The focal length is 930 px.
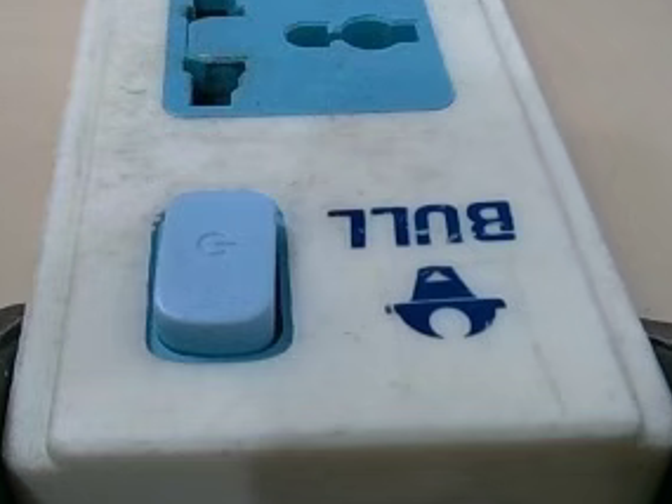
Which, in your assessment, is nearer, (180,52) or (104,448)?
(104,448)

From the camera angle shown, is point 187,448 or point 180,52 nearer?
point 187,448

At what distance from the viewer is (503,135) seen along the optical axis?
10.0cm

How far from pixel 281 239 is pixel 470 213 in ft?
0.061

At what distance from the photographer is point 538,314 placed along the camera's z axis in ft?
0.268

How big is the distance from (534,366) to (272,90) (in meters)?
0.044

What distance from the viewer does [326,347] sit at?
0.257 ft

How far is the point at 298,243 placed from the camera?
0.285 feet

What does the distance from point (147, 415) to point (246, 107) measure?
0.041 m

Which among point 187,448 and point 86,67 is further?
point 86,67

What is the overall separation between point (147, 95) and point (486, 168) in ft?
0.125

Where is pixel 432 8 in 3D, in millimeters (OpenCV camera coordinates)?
(12, -31, 118)

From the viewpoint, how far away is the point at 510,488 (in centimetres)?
7.7

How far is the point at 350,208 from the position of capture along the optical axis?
0.297 ft

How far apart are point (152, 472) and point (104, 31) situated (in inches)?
2.47

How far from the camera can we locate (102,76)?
0.347 ft

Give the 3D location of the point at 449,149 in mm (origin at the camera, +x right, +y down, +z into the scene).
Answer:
(12, -11, 98)

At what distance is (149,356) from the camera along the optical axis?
76 millimetres

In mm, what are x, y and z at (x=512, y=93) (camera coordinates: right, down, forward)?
(20, -18, 106)

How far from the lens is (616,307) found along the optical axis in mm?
83

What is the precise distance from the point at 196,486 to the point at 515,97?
5.7cm
